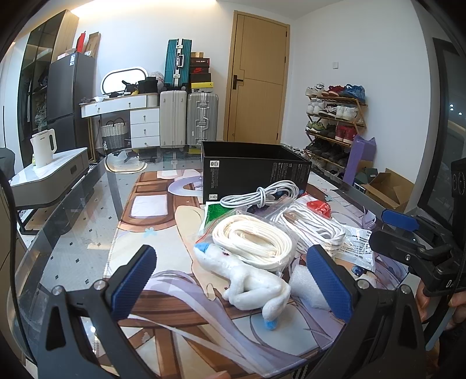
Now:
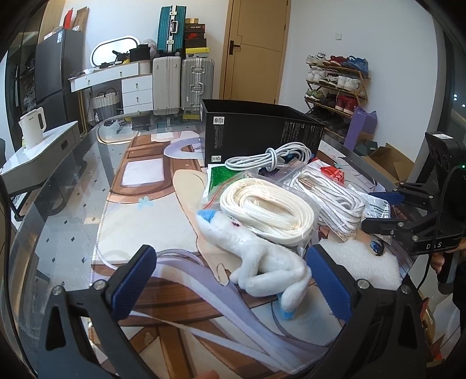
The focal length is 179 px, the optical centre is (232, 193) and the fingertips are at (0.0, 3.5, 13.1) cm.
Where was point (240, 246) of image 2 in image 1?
[229, 271]
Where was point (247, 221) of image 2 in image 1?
[234, 251]
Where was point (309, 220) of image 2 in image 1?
[287, 249]
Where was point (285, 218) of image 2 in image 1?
[265, 248]
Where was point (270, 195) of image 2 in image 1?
[254, 229]
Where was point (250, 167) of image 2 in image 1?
[242, 205]
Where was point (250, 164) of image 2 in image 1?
[241, 202]
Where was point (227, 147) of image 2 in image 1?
[222, 186]
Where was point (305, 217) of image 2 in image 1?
[284, 246]
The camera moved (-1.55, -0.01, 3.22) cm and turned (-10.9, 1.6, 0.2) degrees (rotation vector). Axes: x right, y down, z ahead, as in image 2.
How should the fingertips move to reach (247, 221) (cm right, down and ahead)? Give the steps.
Match in image 1: (234, 251)
Lens distortion: small
With the camera's turn undone = (234, 251) rotated by (10.9, -1.6, -0.2) degrees = (229, 215)
Shift in x = 229 - 247 = -18 px
Pixels from centre = 229 - 232 = -3 px
Depth = (focal length * move right - pixels from centre * move ahead) / shift = (179 * (-1.55) - (-3) * 3.22) / (-18) = (-277.45 - (-9.66)) / (-18) = -267.79 / (-18) = 14.9 cm
Right of the camera = (x - centre x) * depth / focal length = (247 - 232) * 14.9 / 179 = 1.2 cm
Down from the camera = (y - centre y) * depth / focal length = (221 - 193) * 14.9 / 179 = 2.3 cm
From the fingertips = (right, down, depth) - fingertips = (1.2, 2.3, 14.9) - (0.0, 3.5, 13.1) = (1.2, -1.2, 1.8) cm
Between the fingers? no
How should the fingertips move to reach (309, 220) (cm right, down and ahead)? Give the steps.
Match in image 1: (287, 249)
Lens distortion: too large to triangulate
Estimated depth ≈ 13.7 cm
Right of the camera ≈ 6.4 cm
Down from the camera ≈ 2.2 cm
From the fingertips = (right, down, depth) - fingertips = (6.4, 2.2, 13.7) - (0.0, 3.5, 13.1) = (6.4, -1.3, 0.6) cm
Between the fingers? no
